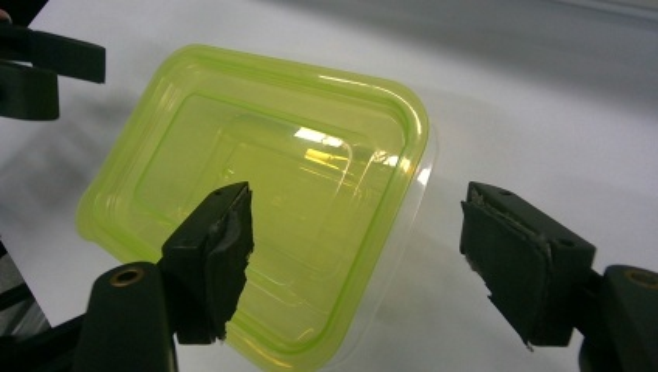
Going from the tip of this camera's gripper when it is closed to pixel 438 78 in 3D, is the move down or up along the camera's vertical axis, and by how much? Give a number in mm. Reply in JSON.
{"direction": "up", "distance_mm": 63}

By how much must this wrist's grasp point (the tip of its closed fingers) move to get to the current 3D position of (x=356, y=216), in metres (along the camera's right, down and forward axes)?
(0.005, 0.009, 0.058)

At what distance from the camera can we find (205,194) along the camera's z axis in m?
0.208

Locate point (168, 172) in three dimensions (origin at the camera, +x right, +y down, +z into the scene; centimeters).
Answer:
(-10.6, -0.9, 22.4)

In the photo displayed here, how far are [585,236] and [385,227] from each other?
3.14 inches

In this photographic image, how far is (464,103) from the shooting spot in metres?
0.169

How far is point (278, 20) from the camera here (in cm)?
23.4

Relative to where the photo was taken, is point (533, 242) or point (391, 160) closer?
point (533, 242)

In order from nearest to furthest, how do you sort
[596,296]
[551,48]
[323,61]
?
[596,296] → [551,48] → [323,61]

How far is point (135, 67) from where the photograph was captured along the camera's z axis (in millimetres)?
275

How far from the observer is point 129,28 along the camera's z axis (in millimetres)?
296

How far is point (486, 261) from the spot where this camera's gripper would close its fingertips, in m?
0.043

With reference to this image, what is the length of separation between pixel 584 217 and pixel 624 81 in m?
0.064

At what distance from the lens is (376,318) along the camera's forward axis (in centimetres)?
15.2

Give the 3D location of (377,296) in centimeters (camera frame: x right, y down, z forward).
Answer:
(2.3, 5.1, 15.5)

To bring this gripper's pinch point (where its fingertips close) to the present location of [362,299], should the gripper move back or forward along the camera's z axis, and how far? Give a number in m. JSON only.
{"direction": "forward", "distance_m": 0.045}

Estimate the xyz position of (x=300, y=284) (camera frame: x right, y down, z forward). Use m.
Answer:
(-0.014, 0.050, 0.169)

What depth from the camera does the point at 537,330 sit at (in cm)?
7.0

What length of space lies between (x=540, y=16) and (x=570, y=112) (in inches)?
2.16

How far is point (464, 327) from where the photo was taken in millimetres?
139

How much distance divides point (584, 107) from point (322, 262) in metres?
0.139

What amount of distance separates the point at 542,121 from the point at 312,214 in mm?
117

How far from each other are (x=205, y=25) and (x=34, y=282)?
22.5cm

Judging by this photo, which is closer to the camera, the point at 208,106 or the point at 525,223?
the point at 525,223

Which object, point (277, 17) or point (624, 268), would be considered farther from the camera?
point (277, 17)

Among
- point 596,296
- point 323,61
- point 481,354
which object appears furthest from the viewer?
point 323,61

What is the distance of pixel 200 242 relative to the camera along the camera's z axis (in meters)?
0.069
